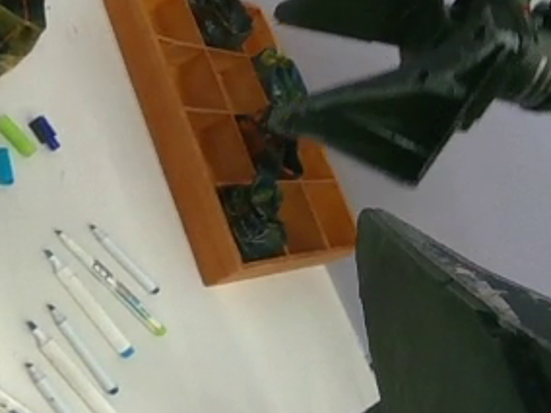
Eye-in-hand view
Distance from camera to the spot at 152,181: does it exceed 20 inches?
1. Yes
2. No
1
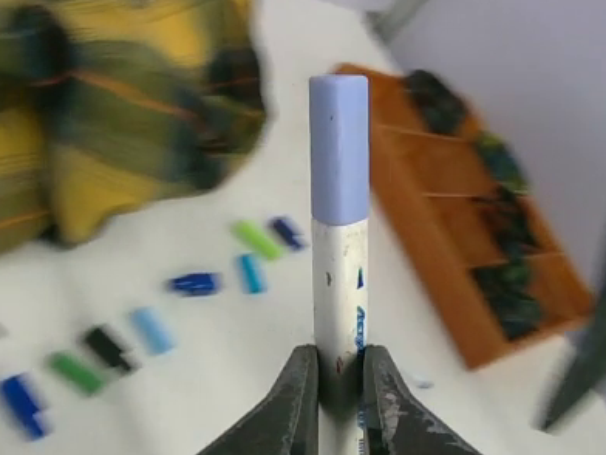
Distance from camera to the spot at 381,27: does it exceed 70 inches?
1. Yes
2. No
2
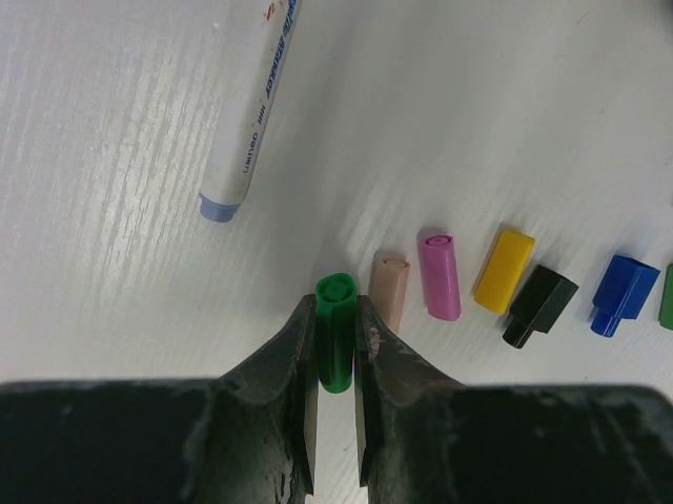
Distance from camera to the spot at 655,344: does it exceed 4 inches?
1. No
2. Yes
2
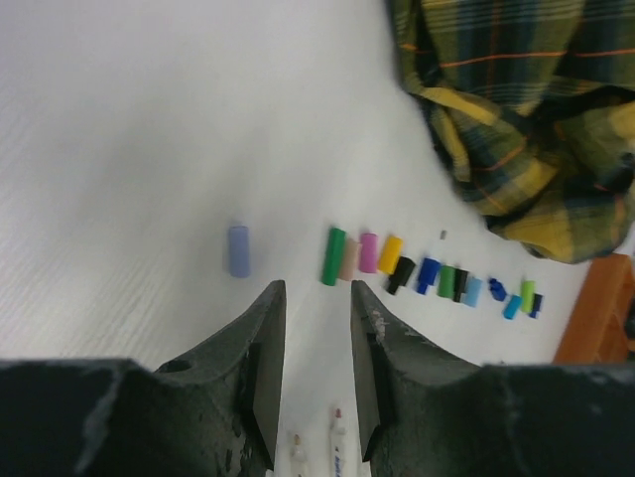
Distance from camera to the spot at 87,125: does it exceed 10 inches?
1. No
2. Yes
1
